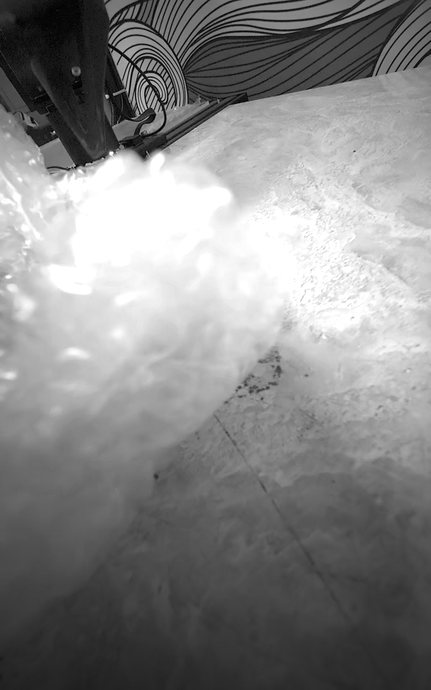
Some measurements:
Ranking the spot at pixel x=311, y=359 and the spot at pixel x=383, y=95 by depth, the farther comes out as the spot at pixel x=383, y=95.
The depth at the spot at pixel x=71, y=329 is 3 inches.
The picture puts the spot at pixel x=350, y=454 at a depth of 3 inches.
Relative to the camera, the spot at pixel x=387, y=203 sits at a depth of 6 inches.
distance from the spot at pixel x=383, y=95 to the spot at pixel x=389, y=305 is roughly 14 inches
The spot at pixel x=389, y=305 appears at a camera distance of 4 inches.
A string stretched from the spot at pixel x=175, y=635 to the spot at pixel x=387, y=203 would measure 8 inches.
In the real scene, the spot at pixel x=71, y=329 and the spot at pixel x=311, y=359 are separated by 3 inches, point to point.
